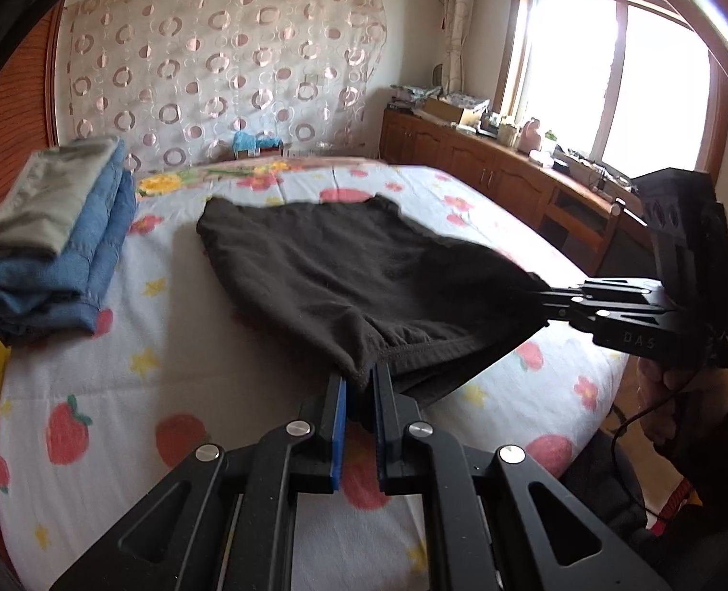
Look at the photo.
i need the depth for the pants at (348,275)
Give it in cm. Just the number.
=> 22.0
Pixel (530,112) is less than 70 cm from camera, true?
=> nope
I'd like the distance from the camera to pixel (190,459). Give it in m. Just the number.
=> 0.059
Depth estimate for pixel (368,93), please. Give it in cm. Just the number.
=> 173.6
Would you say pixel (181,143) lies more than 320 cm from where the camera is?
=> nope
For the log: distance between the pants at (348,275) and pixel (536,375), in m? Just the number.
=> 0.160
